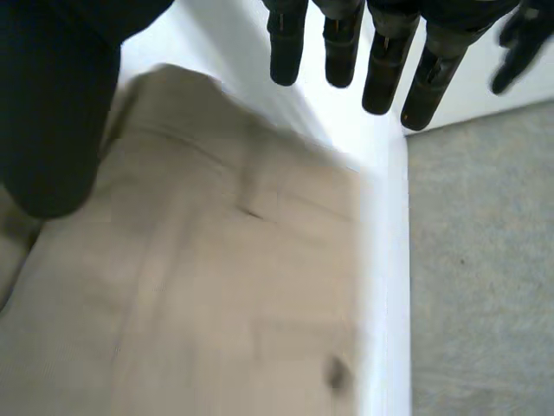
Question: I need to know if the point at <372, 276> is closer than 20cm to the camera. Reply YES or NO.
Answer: NO

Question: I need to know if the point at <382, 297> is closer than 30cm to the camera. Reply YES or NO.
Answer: NO

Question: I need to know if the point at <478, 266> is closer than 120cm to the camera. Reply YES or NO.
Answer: YES

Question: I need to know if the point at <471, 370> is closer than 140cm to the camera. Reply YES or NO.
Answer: YES

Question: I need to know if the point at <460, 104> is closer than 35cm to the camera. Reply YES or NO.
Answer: NO

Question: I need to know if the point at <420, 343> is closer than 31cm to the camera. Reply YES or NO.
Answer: NO

